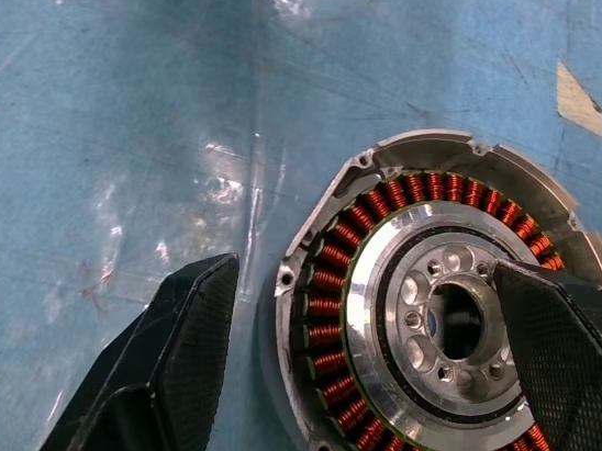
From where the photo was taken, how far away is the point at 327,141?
0.15 m

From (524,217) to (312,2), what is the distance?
0.11 m

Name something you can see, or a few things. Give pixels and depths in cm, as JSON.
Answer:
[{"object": "silver hub", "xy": [409, 291], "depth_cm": 11.0}]

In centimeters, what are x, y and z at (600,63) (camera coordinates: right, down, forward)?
(15.3, -8.3, 21.4)

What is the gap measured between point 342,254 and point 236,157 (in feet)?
0.17

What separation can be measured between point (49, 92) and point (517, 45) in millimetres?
193

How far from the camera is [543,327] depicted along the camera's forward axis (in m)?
0.08

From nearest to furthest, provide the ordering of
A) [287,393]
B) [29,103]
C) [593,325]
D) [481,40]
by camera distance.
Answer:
[593,325]
[287,393]
[29,103]
[481,40]

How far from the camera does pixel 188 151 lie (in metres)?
0.14

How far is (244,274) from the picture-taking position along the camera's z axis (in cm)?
12.9

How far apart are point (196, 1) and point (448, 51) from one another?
10.3cm

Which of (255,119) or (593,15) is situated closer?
(255,119)

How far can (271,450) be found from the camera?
118mm

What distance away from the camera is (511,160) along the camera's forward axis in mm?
123

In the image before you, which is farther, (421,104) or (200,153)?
(421,104)

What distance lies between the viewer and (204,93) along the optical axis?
14.3 cm

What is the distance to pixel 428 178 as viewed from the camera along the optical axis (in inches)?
4.70

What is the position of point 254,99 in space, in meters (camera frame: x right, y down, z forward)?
(-0.016, -0.043, 0.148)
